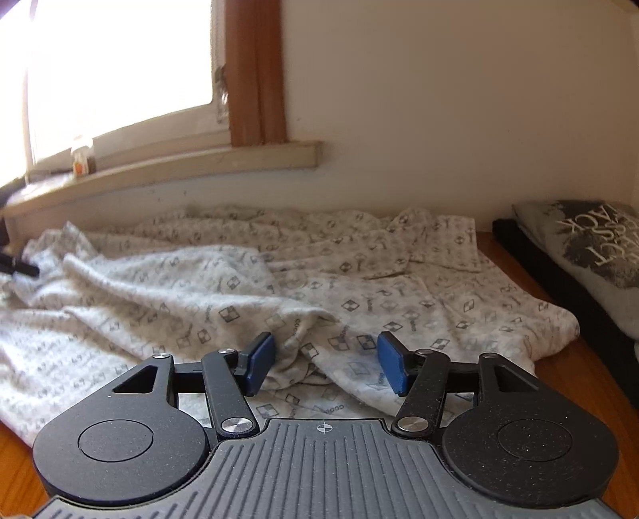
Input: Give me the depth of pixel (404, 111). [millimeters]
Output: 302 millimeters.
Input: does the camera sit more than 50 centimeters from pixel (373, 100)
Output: No.
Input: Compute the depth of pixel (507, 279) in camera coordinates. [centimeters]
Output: 24.3 centimeters.
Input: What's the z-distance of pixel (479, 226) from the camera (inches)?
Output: 13.9 inches.
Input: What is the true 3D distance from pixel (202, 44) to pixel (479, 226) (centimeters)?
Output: 53.5 centimeters.
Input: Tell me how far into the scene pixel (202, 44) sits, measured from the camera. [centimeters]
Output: 37.6 centimeters.
